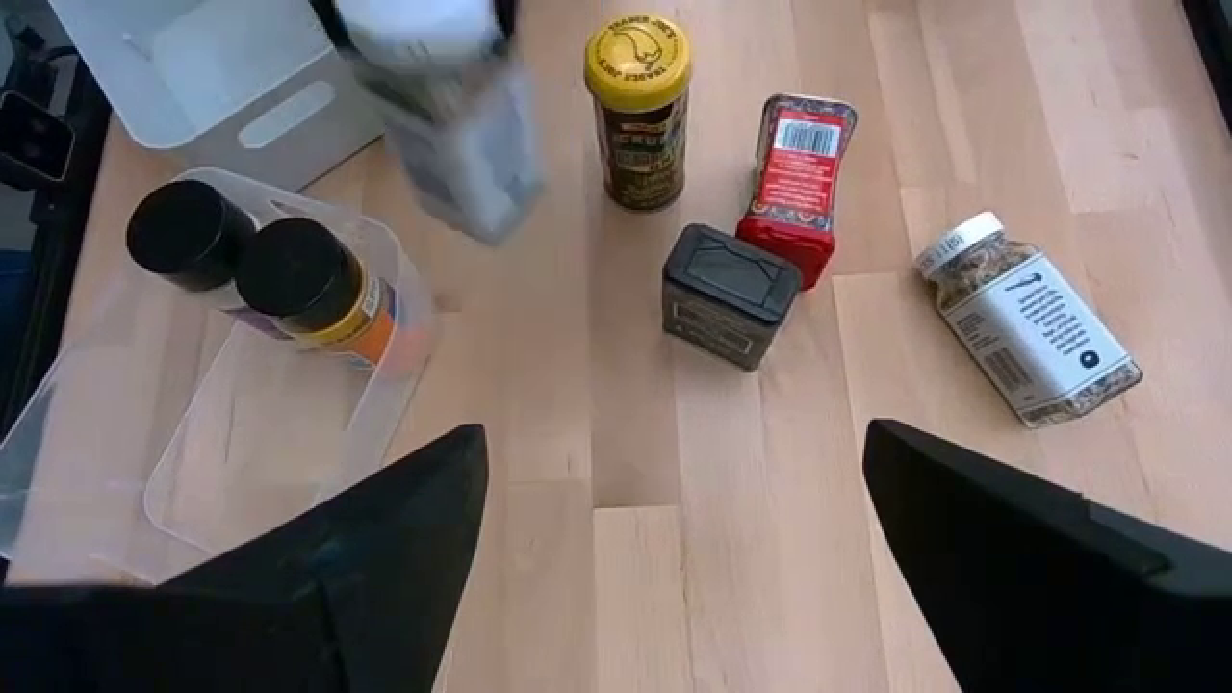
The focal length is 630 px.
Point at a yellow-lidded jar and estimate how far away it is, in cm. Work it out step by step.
Location: (640, 104)
Opposite edges: (595, 112), (686, 112)
Span in the image = 686 - 595 = 91 px
Real span ~ 4.3 cm
Distance = focal length * real span / span in the image = 630 * 4.3 / 91 = 29.8 cm
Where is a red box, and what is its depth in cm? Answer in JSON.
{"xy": [799, 162], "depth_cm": 30.6}
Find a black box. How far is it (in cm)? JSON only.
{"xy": [730, 295], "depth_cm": 27.6}
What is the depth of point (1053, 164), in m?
0.369
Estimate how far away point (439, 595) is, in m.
0.085
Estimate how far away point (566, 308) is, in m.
0.366
